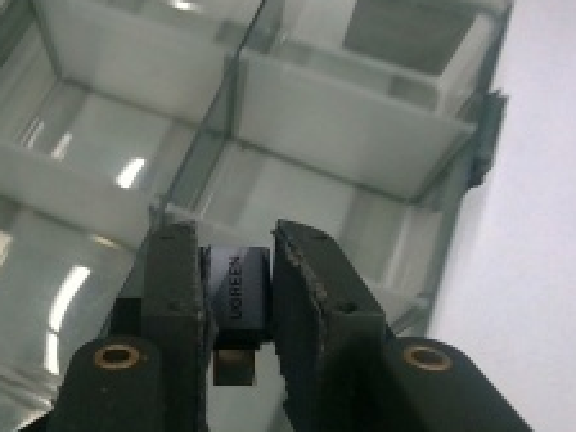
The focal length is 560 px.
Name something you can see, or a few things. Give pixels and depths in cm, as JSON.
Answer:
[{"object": "small UGREEN adapter", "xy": [237, 297], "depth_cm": 9.0}]

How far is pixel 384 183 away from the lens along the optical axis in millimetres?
181

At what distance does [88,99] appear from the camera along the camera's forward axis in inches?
7.27

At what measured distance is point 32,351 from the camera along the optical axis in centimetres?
14.9

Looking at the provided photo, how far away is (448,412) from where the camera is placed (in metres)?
0.064

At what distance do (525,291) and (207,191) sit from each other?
0.334 ft

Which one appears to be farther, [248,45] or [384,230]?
[384,230]

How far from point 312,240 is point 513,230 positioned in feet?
0.384

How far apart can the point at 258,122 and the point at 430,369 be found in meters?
0.115

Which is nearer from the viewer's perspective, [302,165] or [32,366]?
[32,366]

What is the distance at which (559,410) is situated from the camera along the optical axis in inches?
6.71

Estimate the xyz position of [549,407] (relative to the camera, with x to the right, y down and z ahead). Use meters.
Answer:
(0.072, 0.054, 0.170)

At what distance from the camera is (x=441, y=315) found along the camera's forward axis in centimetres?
17.6

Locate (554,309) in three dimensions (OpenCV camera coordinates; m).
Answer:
(0.078, 0.028, 0.183)

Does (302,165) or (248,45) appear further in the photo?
(302,165)

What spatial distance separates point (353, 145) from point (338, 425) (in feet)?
0.345

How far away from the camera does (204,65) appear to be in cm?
15.8

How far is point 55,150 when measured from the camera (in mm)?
175
